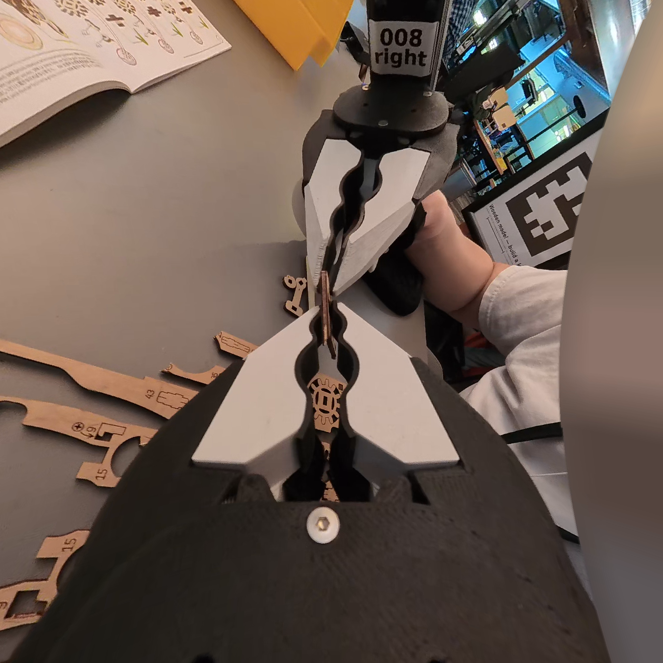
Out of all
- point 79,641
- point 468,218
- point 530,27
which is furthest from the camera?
point 530,27

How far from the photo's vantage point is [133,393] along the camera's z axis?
0.114 metres

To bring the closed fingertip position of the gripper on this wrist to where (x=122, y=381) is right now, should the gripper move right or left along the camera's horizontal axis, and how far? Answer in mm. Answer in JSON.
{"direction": "left", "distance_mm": 84}

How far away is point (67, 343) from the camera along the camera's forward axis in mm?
109

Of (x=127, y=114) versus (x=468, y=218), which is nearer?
(x=127, y=114)

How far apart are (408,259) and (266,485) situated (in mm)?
315

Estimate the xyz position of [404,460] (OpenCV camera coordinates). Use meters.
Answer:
(0.017, 0.030, 0.064)

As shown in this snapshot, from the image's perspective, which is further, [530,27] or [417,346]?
[530,27]

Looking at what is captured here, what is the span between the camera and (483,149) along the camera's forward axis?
13.208ft

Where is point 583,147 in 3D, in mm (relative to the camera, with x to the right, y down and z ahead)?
(504, -369, 557)

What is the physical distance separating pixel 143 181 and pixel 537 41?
720.1 cm

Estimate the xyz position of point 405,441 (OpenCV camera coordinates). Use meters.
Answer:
(0.018, 0.027, 0.068)

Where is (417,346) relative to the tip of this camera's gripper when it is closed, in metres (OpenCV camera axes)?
(0.098, 0.031, 0.164)

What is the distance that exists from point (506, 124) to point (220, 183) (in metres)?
5.675

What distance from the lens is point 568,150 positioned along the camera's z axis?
1.883ft

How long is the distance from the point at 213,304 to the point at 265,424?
4.18 inches

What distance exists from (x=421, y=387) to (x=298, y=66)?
0.419 metres

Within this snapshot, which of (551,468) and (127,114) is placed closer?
(127,114)

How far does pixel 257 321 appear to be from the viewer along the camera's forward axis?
0.575ft

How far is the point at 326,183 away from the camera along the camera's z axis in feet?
0.505

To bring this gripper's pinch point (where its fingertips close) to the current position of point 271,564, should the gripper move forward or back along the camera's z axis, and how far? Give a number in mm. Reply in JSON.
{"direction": "back", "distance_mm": 107}

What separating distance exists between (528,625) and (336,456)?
0.140 meters

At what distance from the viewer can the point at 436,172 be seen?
0.153m

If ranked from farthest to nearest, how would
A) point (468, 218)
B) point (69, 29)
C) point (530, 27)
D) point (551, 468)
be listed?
1. point (530, 27)
2. point (468, 218)
3. point (551, 468)
4. point (69, 29)

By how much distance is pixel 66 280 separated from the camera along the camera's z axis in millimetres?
115

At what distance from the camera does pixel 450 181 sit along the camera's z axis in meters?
3.722

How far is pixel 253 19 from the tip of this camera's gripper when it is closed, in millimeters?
365
